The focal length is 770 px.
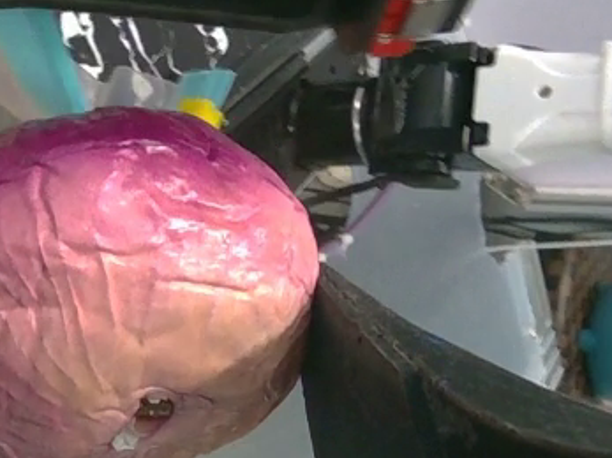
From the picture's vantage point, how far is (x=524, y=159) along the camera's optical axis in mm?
468

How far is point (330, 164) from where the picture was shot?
556 millimetres

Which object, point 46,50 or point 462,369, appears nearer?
point 462,369

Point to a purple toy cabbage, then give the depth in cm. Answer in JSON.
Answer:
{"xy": [106, 288], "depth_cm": 10.4}

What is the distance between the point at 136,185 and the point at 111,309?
0.018 m

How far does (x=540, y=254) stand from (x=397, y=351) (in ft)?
3.070

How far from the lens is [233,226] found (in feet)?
0.380

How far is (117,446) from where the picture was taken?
11.2 cm

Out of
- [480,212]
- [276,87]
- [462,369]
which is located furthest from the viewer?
[480,212]

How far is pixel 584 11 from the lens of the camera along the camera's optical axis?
735mm

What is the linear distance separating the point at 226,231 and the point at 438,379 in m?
0.038

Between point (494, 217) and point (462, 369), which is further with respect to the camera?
point (494, 217)

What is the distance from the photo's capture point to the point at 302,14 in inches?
5.18

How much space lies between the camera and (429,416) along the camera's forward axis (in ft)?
0.296

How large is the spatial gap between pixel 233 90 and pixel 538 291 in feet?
1.972

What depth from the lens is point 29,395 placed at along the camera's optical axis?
10.5cm

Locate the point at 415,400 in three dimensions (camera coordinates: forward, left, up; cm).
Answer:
(9.4, -1.2, -1.9)

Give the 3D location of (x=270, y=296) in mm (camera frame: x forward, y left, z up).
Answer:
(117, 6, -10)
